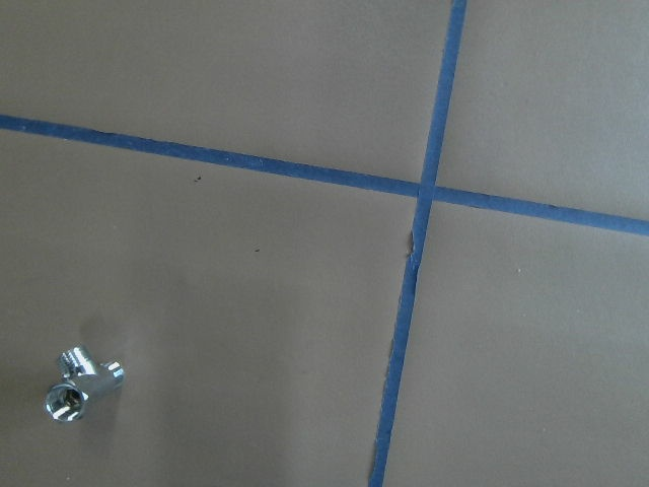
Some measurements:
(1) In this photo, does point 430,433 lie less than 54 cm from the point the shot was taken from?
(A) No (B) Yes
Solution: (B) Yes
(2) In this photo, does point 480,307 lie less than 77 cm from the point the shot was taken from?
(A) Yes (B) No
Solution: (A) Yes
(3) In this photo, does point 27,291 lie less than 81 cm from the point the shot was taken from?
(A) No (B) Yes
Solution: (B) Yes
(4) In this photo, does point 218,231 lie less than 20 cm from the point the shot was taken from?
(A) Yes (B) No
Solution: (B) No
(5) In this photo, does point 257,26 lie less than 20 cm from the point the shot was taken from?
(A) Yes (B) No
Solution: (B) No
(6) In this photo, does point 49,56 lie less than 70 cm from the point the shot was taken from?
(A) No (B) Yes
Solution: (B) Yes
(7) Give the depth of point 12,436 relative to the camera.
(A) 20.8 cm (B) 33.3 cm (C) 53.3 cm
Solution: (B) 33.3 cm
